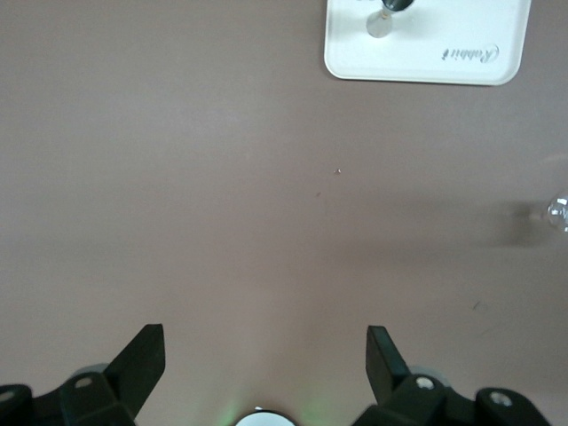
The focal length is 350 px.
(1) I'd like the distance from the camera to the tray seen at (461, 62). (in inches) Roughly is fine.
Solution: about 22 inches
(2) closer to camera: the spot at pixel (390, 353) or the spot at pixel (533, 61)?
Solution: the spot at pixel (390, 353)
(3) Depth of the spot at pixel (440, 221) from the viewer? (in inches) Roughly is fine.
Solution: about 24 inches
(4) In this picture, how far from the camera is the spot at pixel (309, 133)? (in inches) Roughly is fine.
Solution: about 23 inches
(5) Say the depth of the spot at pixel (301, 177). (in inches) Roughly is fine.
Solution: about 24 inches
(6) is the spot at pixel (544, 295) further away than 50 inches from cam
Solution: no
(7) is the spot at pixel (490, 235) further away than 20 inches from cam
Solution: yes
